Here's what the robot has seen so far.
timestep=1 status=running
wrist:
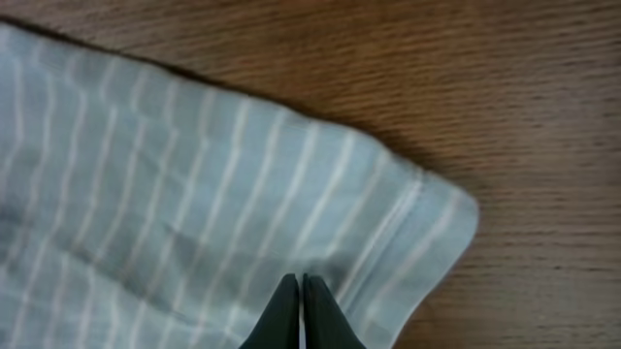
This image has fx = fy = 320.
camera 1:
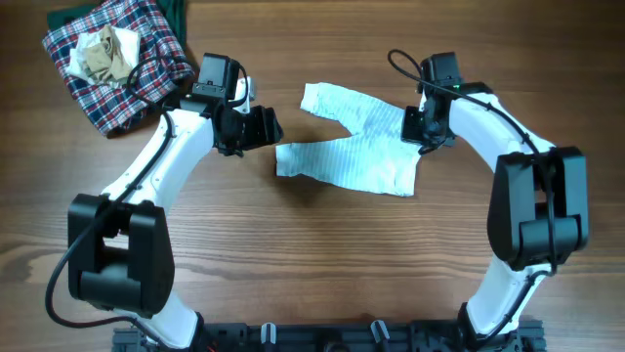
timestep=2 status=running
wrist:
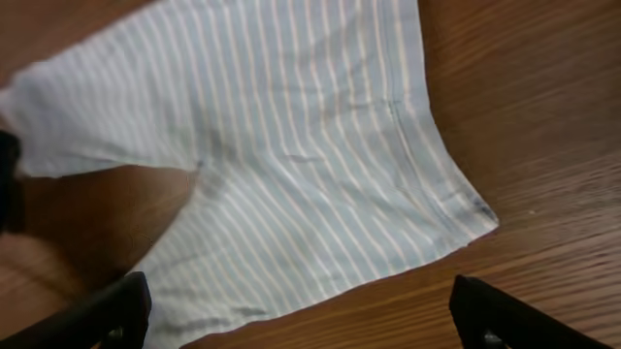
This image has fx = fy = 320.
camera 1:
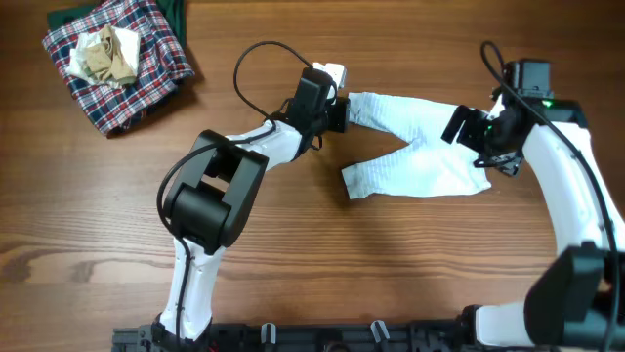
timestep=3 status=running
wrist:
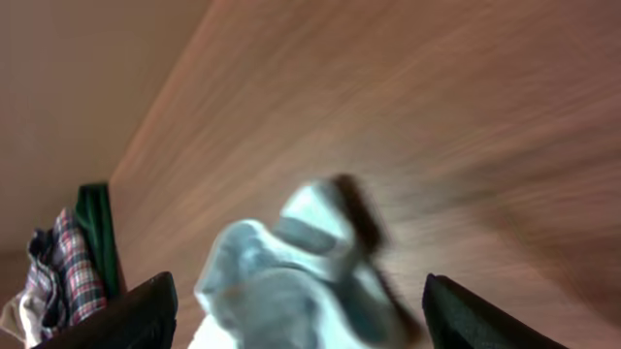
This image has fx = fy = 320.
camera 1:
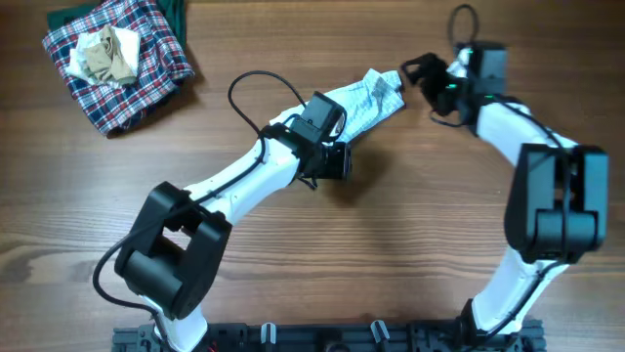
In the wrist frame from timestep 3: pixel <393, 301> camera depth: 145 millimetres.
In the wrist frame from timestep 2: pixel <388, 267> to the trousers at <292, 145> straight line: 102 millimetres.
